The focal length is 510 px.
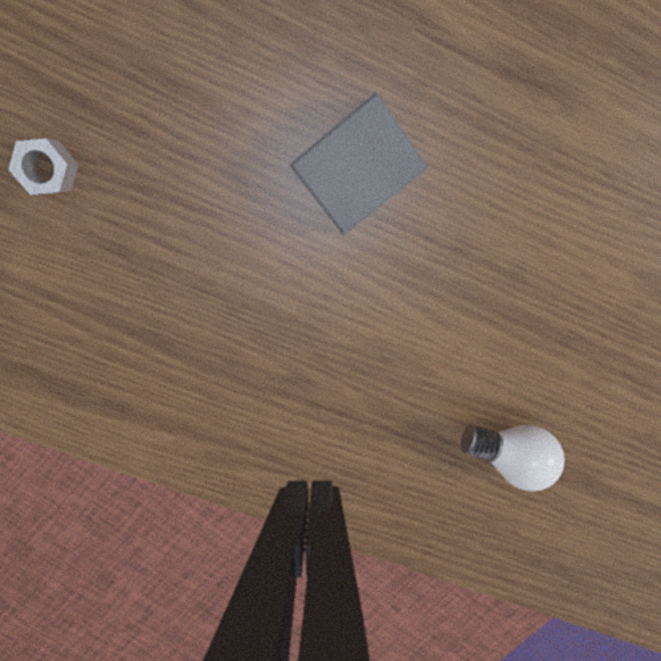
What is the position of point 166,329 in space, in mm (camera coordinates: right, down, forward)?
(-73, 0, 226)

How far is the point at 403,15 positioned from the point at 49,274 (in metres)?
0.177

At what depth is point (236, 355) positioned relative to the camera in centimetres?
23.1

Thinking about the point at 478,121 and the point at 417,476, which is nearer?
the point at 478,121

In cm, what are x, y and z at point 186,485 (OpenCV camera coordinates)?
(-7.1, 7.6, 24.9)

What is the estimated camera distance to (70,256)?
21.6cm

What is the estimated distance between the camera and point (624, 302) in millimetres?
229

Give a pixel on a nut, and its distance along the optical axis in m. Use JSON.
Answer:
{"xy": [29, 171], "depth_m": 0.202}

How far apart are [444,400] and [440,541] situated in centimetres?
8.0

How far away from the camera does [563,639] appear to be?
4.223ft

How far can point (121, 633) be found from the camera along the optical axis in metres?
0.274

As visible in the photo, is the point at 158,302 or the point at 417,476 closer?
the point at 158,302

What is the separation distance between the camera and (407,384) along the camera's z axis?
0.237 m

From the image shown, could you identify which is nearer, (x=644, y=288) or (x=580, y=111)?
(x=580, y=111)

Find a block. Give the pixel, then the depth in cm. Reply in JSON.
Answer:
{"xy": [359, 164], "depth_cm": 18.9}

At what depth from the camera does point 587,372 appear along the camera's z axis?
0.238m

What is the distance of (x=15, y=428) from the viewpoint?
0.779ft

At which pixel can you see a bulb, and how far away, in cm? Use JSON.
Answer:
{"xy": [518, 453], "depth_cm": 22.2}

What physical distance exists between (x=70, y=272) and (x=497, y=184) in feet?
0.603

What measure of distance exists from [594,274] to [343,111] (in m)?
0.130
